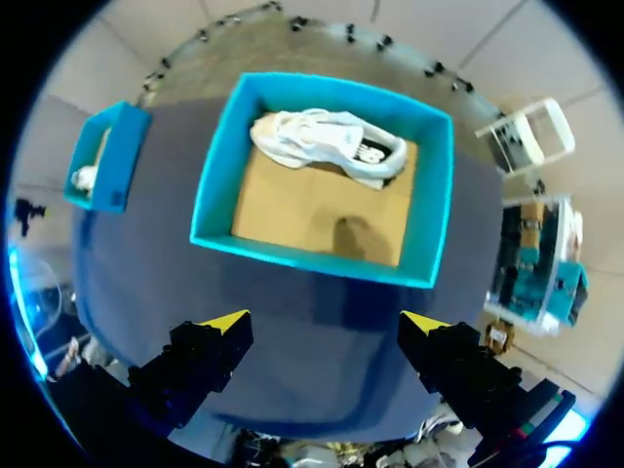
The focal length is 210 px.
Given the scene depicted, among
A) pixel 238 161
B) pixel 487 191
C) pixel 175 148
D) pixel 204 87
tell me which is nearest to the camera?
pixel 238 161

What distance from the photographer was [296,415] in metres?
0.428

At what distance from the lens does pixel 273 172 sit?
390 millimetres

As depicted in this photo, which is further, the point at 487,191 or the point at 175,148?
the point at 487,191

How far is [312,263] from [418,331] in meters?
0.195

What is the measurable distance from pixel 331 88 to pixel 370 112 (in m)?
0.092

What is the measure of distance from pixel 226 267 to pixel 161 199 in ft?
0.847

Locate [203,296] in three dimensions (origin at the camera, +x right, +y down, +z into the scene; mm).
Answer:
(-283, 132, 401)

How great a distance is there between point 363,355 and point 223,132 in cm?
53.0

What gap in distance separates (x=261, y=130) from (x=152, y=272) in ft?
1.474

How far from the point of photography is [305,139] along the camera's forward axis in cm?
29.8

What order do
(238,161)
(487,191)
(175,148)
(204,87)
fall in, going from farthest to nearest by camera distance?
(204,87) > (487,191) > (175,148) > (238,161)

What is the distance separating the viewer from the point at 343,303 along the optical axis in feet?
1.355

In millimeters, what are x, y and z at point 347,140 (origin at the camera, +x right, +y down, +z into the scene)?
(35, -158, 300)

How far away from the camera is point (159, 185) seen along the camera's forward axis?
0.385 meters

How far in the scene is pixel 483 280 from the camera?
426mm

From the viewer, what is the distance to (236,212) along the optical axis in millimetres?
391

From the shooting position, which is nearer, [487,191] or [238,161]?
[238,161]

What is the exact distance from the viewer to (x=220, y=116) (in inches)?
15.14

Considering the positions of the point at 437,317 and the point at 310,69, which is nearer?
the point at 437,317

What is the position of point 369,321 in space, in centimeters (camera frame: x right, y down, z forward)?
(9.5, 17.7, 41.7)

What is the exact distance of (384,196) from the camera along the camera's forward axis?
401 millimetres

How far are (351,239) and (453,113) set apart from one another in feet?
5.256
